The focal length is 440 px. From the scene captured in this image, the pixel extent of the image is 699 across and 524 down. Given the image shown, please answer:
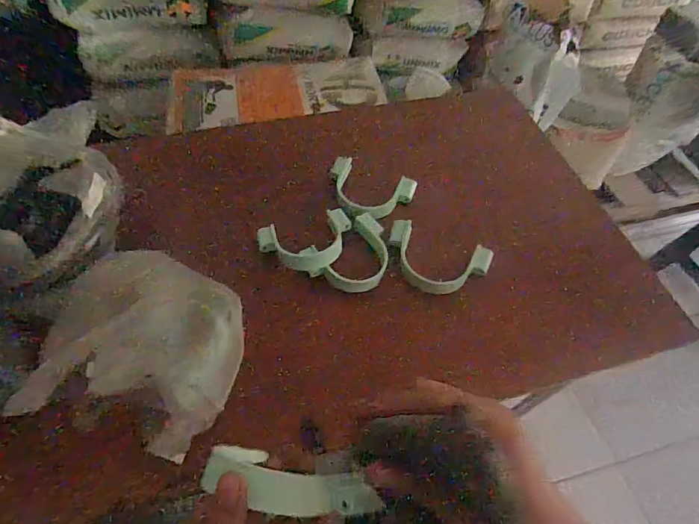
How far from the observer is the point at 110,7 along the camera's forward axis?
1045mm

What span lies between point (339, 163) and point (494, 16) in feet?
3.06

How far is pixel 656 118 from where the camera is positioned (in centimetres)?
136.8

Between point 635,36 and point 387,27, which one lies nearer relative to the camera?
point 387,27

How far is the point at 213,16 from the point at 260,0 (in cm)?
12.6

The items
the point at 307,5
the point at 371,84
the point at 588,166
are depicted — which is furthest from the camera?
the point at 588,166

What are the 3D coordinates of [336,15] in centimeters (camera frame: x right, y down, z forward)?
(-3.5, -67.0, 119.0)

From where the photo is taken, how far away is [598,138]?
5.051 feet

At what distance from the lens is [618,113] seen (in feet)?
5.01

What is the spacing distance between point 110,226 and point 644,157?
165.6cm

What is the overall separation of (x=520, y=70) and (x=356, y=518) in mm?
1005

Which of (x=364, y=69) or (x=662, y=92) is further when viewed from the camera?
(x=662, y=92)

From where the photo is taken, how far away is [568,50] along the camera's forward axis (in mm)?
980

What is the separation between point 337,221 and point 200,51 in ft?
2.94

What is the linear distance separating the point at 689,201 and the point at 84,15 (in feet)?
6.35

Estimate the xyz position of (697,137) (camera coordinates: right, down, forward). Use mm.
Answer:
(1184, -424, 1493)

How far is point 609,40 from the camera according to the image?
4.793 ft

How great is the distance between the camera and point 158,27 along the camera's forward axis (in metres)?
1.11

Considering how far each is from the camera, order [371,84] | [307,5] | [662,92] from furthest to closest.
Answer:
[662,92]
[307,5]
[371,84]

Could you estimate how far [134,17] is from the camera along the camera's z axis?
1.08 metres

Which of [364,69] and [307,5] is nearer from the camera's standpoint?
[364,69]

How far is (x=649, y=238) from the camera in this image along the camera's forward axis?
1661 mm

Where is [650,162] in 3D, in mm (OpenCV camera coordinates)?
(1079, -357, 1570)
